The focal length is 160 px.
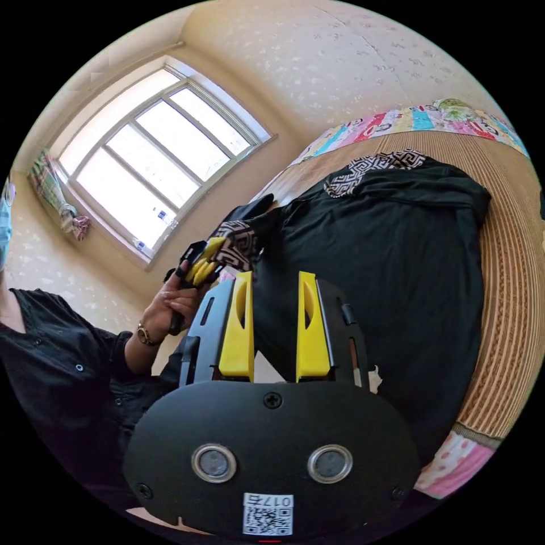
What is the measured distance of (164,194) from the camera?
4.215 feet

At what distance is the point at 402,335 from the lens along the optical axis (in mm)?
146

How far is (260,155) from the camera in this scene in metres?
1.43

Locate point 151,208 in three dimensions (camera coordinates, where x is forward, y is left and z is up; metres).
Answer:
(1.245, 1.243, 0.705)

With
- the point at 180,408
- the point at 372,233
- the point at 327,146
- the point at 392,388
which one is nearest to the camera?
the point at 180,408

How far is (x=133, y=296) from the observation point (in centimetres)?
115.1

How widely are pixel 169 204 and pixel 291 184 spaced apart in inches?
51.76

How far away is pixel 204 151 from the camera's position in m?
1.35

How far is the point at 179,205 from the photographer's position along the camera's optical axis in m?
1.39

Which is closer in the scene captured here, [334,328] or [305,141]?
[334,328]

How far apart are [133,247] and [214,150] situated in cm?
136.1

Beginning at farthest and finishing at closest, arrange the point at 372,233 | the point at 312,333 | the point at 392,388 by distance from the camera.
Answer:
the point at 372,233
the point at 392,388
the point at 312,333

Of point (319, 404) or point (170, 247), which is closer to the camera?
point (319, 404)

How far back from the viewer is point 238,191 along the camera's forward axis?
1456 mm

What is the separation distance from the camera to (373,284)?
0.686ft

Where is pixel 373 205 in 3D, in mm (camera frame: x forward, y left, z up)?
(288, -218, 158)

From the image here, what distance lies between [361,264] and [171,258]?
1603 mm

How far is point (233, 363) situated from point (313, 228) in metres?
0.38

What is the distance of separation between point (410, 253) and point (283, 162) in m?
1.87

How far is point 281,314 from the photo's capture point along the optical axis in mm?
294

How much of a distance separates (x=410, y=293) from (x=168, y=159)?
2.09 meters

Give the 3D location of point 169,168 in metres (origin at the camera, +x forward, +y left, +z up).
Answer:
(1.229, 1.099, 1.150)

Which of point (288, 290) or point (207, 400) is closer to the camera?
point (207, 400)
